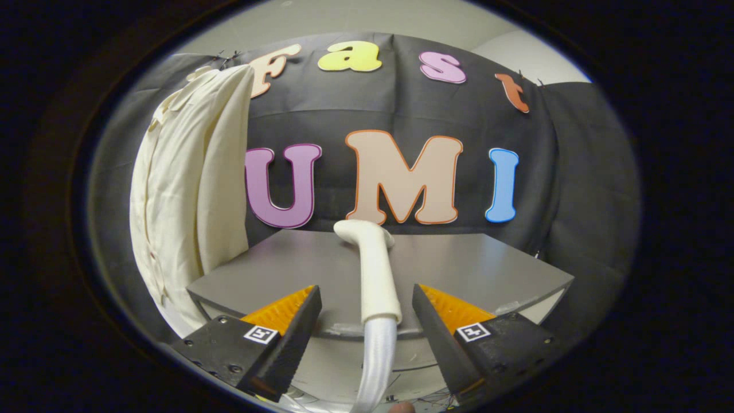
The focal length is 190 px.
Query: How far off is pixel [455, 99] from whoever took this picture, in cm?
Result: about 50.2 cm
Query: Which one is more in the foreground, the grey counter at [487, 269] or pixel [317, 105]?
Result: the grey counter at [487, 269]
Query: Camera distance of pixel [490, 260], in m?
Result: about 0.273 m
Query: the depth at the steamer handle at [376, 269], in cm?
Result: about 18.2 cm
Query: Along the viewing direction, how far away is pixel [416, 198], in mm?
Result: about 568 mm
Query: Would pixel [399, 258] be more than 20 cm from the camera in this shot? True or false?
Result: true
